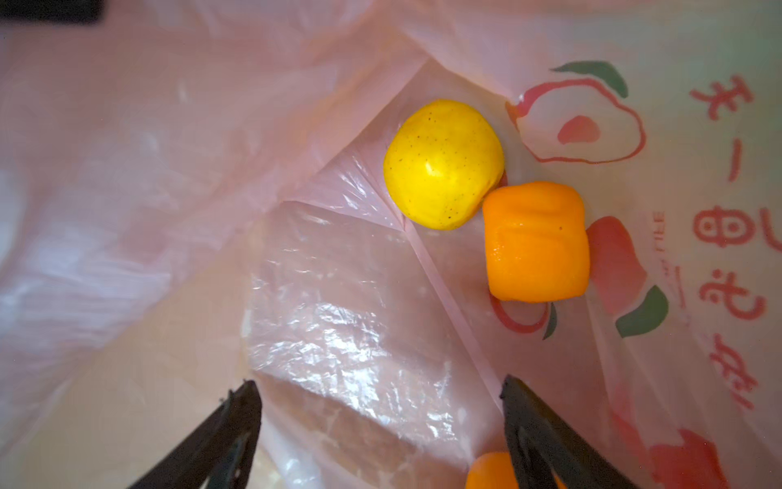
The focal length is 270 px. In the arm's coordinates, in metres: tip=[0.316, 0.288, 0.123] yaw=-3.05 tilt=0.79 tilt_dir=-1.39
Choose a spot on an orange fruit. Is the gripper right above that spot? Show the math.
Orange fruit: at (487, 472)
Going straight down, the gripper lands at: (393, 361)
Gap right in the picture ≈ 0.052 m
Gap up in the picture ≈ -0.050 m
Picture right, in the arm's axes = (cos(yaw), sin(yaw)) = (cos(-3.05), sin(-3.05)) = (-0.996, -0.091)
Picture up, in the arm's axes = (-sin(yaw), cos(yaw)) = (0.091, -0.996)
Move = gap right * picture right + gap up * picture up = 0.052 * (-0.996, -0.091) + (-0.050) * (0.091, -0.996) = (-0.056, 0.045) m
New position = tip + move = (0.316, 0.288) + (-0.056, 0.045) = (0.260, 0.333) m
Length of the move = sqrt((-0.056)^2 + 0.045^2) = 0.072 m
Lined up (within 0.02 m)? 0.072 >= 0.02, so no
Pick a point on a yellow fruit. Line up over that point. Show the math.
Yellow fruit: at (442, 163)
Going straight down, the gripper lands at: (393, 361)
Gap right in the picture ≈ 0.033 m
Gap up in the picture ≈ 0.104 m
Picture right, in the arm's axes = (cos(yaw), sin(yaw)) = (cos(-3.05), sin(-3.05)) = (-0.996, -0.091)
Picture up, in the arm's axes = (-sin(yaw), cos(yaw)) = (0.091, -0.996)
Move = gap right * picture right + gap up * picture up = 0.033 * (-0.996, -0.091) + 0.104 * (0.091, -0.996) = (-0.023, -0.107) m
New position = tip + move = (0.316, 0.288) + (-0.023, -0.107) = (0.293, 0.181) m
Length of the move = sqrt((-0.023)^2 + (-0.107)^2) = 0.109 m
Already lined up (within 0.02 m)? 0.109 >= 0.02, so no
